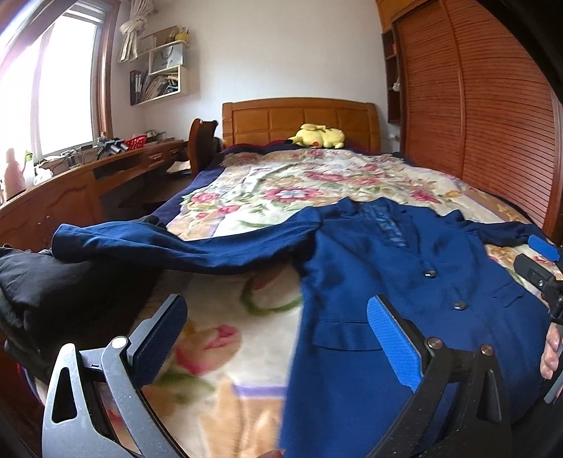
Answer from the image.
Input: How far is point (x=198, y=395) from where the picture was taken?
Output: Point (x=198, y=395) sits about 6.3 inches away.
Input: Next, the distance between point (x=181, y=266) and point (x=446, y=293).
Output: ~14.8 inches
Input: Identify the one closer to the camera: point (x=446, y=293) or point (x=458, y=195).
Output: Point (x=446, y=293) is closer.
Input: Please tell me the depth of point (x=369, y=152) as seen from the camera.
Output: About 62.8 inches.
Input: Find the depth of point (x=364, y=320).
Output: Roughly 9.2 inches from the viewpoint.
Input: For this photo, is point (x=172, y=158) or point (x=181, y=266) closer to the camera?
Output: The nearer one is point (x=181, y=266).
